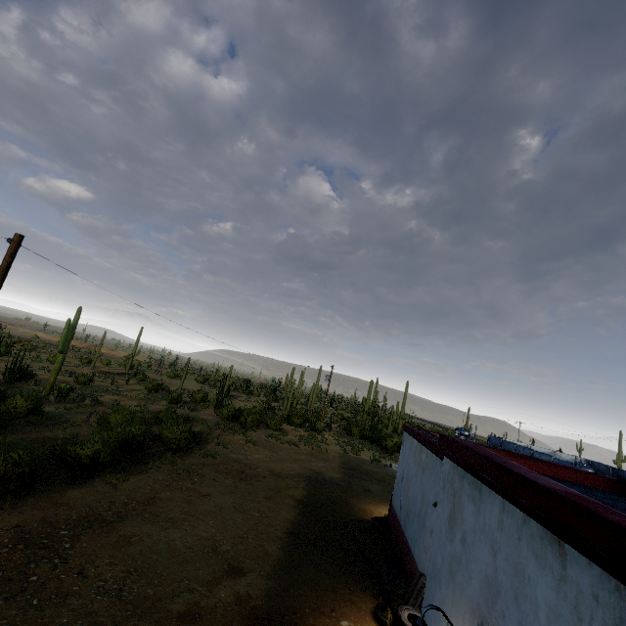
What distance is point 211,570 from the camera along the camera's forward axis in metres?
8.14

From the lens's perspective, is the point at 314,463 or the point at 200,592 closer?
the point at 200,592

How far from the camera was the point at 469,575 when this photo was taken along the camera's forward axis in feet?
10.2

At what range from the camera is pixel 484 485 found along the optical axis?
3.18 m

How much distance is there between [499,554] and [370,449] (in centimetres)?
3480

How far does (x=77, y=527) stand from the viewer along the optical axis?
8852 mm

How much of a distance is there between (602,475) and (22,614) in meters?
9.94

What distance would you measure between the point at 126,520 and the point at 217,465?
297 inches

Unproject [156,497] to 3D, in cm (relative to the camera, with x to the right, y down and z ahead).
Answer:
(-581, 682, 1159)

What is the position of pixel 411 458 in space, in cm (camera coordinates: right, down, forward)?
(390, 576, 1242)

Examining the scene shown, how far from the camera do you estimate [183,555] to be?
28.0 ft

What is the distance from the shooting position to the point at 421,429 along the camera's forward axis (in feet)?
46.9

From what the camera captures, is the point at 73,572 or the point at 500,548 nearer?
the point at 500,548

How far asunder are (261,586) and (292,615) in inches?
43.0

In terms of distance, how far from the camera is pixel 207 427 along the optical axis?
82.5ft

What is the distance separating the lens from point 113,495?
11.1 meters

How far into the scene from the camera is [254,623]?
6.83 metres

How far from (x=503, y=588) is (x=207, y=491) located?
13.0m

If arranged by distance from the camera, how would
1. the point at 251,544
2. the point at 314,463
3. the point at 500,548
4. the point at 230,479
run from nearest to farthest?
1. the point at 500,548
2. the point at 251,544
3. the point at 230,479
4. the point at 314,463

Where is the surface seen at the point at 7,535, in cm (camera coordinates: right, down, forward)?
(-774, 564, 793)

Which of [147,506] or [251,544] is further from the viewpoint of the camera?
[147,506]

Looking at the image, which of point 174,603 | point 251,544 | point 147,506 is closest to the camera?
point 174,603

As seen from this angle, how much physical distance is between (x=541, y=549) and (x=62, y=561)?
1006cm
